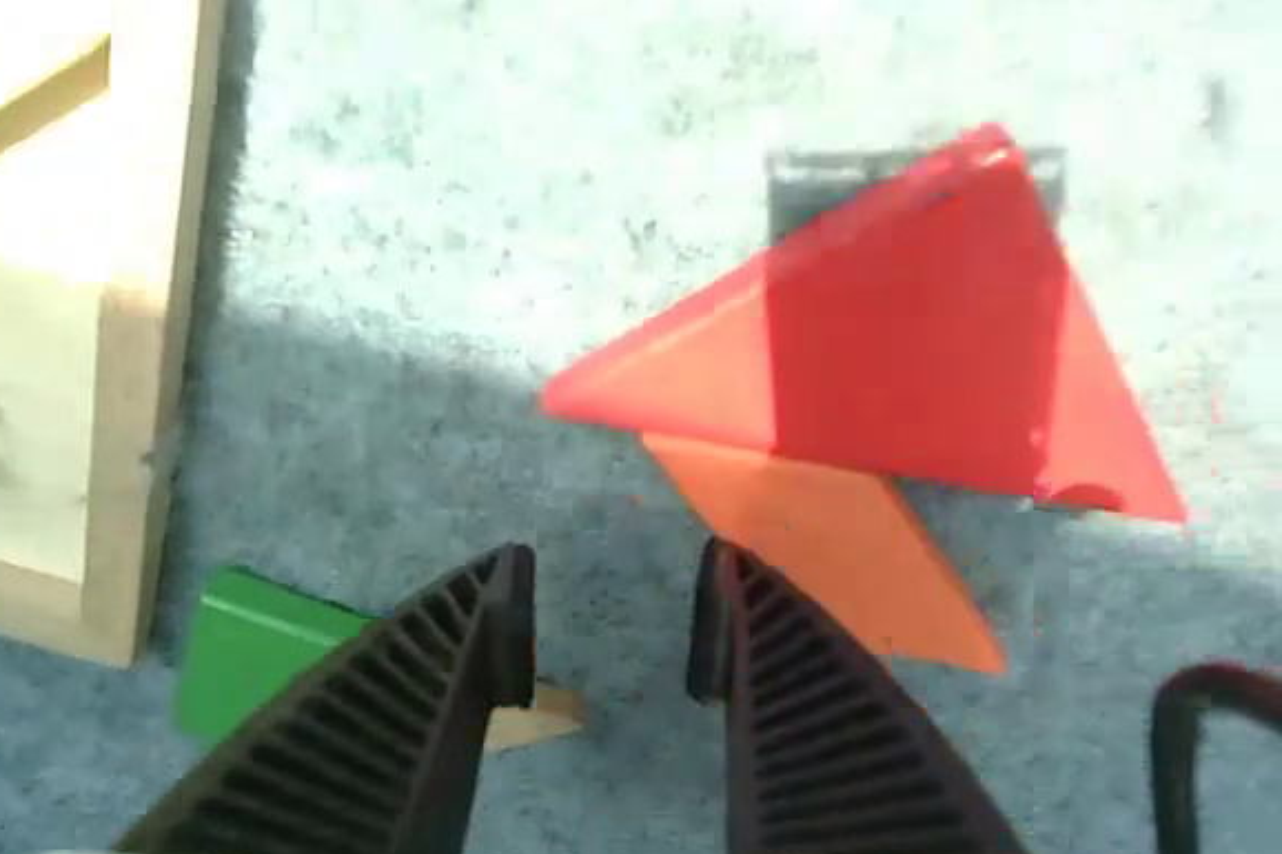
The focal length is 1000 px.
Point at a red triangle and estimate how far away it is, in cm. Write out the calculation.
Location: (914, 333)
Edge pixels: (861, 468), (913, 164)
Apparent size = √((913 - 861)² + (468 - 164)²) = 308 px
Actual size ≈ 4.4 cm
Distance = focal length · actual size / apparent size = 1000 · 4.4 / 308 = 14.3 cm
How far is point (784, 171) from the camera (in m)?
0.132
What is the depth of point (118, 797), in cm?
21.6
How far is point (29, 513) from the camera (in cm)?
17.1
